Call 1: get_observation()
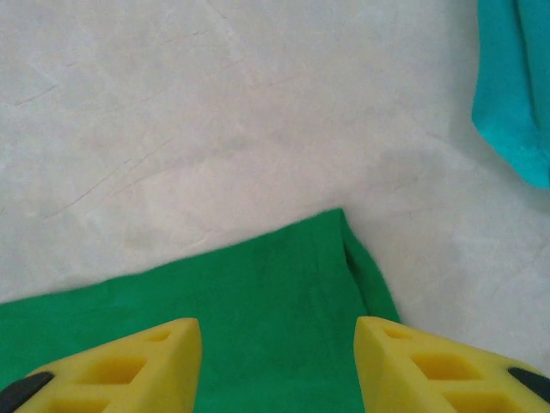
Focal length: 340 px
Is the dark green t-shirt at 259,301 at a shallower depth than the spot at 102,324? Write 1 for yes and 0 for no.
1

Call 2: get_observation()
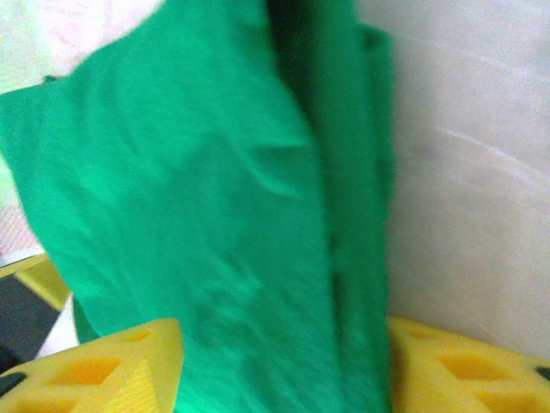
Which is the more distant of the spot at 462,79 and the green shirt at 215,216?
green shirt at 215,216

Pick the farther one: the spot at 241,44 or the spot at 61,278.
spot at 61,278

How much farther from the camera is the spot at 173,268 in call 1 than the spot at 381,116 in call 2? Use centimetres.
9.4

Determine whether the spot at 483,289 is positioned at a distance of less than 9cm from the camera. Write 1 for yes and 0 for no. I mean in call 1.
0

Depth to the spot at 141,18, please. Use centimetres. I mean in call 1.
16.3

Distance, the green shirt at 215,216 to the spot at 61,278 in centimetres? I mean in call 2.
15.9

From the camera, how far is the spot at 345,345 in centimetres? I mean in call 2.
8.6

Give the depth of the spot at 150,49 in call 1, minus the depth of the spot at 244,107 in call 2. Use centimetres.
7.8

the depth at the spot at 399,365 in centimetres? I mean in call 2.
7.4

